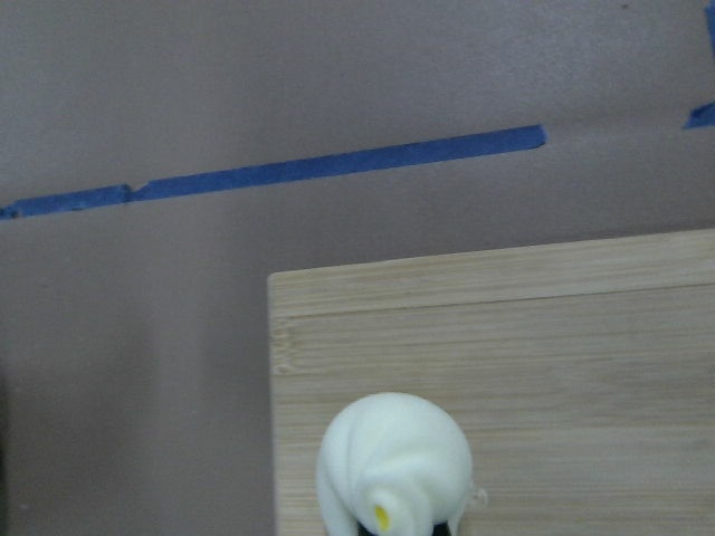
(1) The bun @ x=394, y=462 and pixel x=83, y=187: which is further from the camera?
Solution: pixel x=83, y=187
(2) Is pixel x=445, y=476 nearer to the point the photo was taken from than pixel x=497, y=325?
Solution: yes
(3) Given pixel x=527, y=118 and pixel x=11, y=151, return the one farther from the camera.
Solution: pixel x=11, y=151
(4) Give me the range from the camera to pixel x=85, y=188. (Unit: inches)
Solution: 10.2
